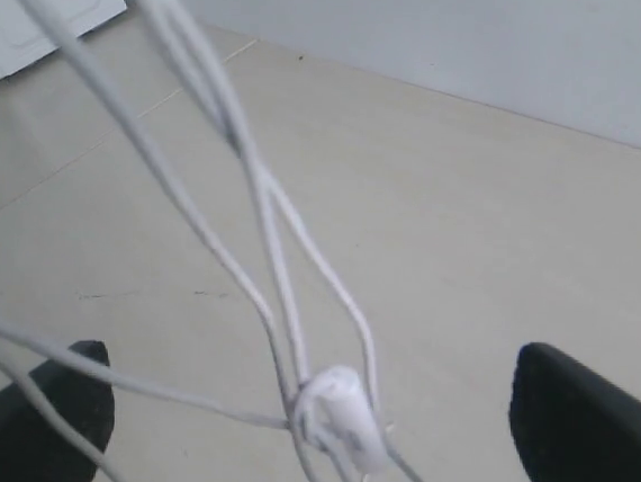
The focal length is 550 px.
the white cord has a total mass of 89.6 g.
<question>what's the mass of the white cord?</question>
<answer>89.6 g</answer>
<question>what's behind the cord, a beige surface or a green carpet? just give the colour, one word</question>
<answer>beige</answer>
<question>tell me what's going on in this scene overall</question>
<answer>several strands of white cord stretch across the view and meet at a looped bundle near the bottom. behind them is a plain beige surface running up to a pale wall, and dark rounded shapes, likely gripper fingers, poke in at both lower sides.</answer>
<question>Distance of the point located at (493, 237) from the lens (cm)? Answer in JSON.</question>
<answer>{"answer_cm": 47.4}</answer>
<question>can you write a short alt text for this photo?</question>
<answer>a white cord with a knotted bundle hangs in front of a pale beige surface.</answer>
